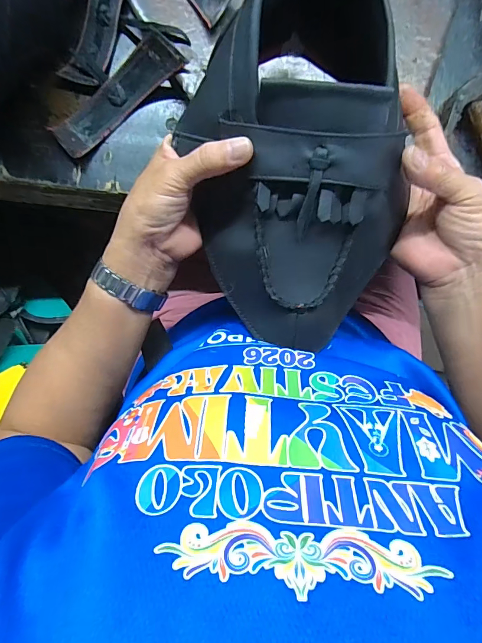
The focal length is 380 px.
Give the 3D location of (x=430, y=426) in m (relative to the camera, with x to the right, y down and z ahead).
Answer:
(0.107, 0.060, 0.215)

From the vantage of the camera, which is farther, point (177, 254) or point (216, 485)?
point (177, 254)

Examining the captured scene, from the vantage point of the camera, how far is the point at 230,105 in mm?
245

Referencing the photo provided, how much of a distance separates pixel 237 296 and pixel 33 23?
25.5cm

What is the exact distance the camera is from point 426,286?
0.985ft

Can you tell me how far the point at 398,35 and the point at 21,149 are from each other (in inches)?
13.55

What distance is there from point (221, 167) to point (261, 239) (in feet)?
0.184

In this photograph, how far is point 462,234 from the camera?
268 mm

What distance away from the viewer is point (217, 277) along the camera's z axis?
0.308 metres

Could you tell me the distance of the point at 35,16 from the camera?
27.6 centimetres

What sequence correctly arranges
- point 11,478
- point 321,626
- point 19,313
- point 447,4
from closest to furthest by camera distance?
point 321,626 < point 11,478 < point 447,4 < point 19,313

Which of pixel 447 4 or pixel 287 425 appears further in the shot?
pixel 447 4

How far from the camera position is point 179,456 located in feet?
0.642

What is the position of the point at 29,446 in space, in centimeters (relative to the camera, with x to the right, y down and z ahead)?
(-15.0, 8.9, 26.4)

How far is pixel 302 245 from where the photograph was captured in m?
0.276

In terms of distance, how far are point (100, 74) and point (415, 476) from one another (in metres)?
0.383

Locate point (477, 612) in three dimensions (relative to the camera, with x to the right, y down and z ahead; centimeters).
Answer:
(8.6, 10.6, 13.8)

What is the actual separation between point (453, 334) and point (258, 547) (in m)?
0.232

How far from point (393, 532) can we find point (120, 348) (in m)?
0.232

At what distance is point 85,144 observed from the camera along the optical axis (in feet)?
1.089

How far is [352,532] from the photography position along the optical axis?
16.4 cm

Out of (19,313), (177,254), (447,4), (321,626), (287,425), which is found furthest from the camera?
(19,313)
